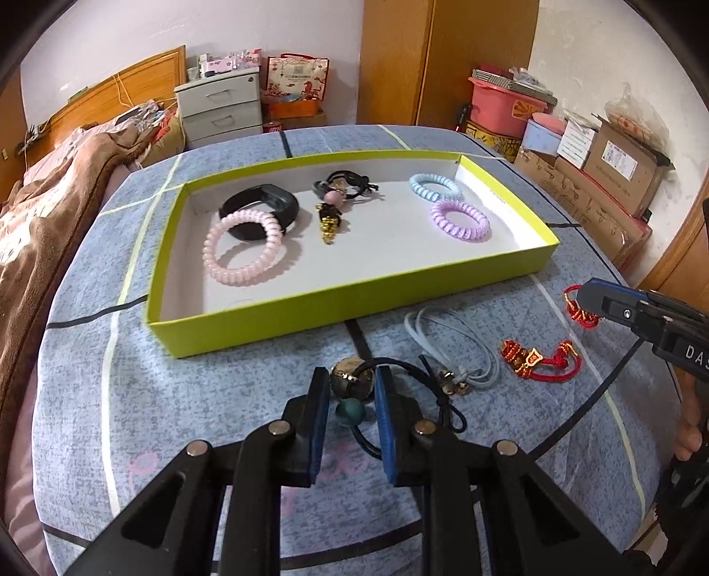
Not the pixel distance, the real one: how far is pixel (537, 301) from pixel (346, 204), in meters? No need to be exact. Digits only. 0.17
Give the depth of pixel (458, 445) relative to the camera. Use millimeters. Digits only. 65
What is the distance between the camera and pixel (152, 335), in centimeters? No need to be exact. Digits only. 13
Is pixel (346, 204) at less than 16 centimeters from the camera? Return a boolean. False
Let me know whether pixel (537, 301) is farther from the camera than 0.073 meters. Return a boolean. True
